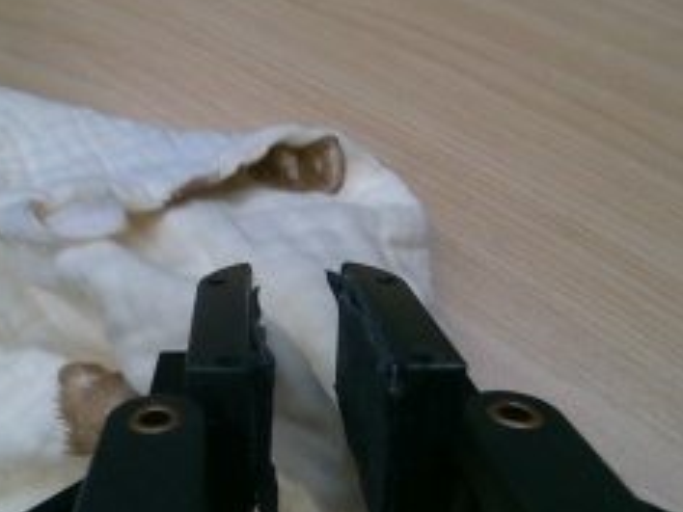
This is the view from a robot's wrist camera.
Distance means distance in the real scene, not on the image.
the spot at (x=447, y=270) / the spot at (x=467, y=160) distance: 4 centimetres
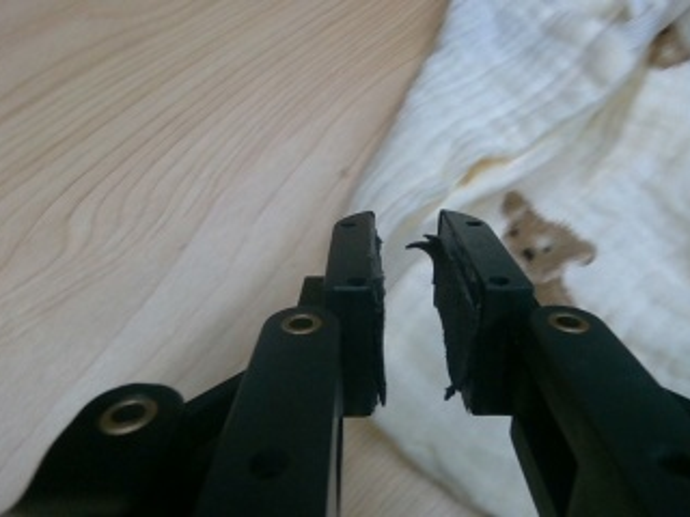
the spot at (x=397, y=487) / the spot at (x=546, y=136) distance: 14 centimetres
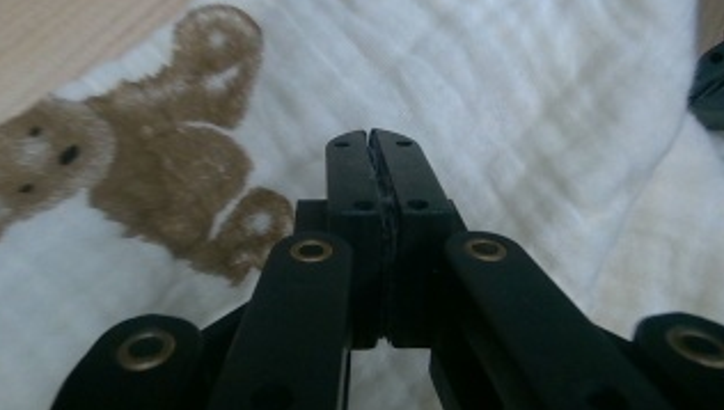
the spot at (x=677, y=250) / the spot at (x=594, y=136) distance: 4 centimetres
